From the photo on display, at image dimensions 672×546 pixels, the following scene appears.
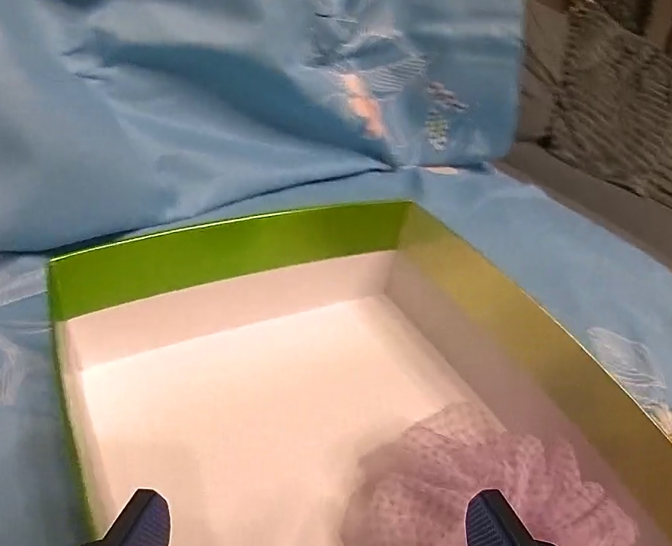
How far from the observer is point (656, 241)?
0.648m

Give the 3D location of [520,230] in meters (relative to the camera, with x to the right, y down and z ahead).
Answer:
(0.187, -0.050, 0.458)

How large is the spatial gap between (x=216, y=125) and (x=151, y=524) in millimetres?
379

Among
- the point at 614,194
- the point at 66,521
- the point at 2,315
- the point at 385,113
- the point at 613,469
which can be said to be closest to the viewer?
the point at 66,521

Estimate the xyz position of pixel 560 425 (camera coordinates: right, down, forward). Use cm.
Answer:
(10.7, 6.7, 19.5)

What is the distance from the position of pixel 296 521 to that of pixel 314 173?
359 millimetres

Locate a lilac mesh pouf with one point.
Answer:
(435, 531)

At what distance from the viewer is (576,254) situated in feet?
1.440

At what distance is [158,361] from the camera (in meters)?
0.229

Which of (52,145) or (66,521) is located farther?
(52,145)

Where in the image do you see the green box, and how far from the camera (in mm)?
[247,245], 241 mm

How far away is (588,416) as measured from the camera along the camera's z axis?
18.3cm

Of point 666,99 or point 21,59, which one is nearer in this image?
point 21,59

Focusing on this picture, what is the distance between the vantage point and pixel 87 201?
1.008 feet

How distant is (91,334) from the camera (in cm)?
21.1

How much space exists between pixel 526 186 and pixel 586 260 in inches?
8.16

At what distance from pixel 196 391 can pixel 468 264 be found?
154 mm

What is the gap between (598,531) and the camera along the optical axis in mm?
147

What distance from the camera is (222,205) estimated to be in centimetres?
39.8
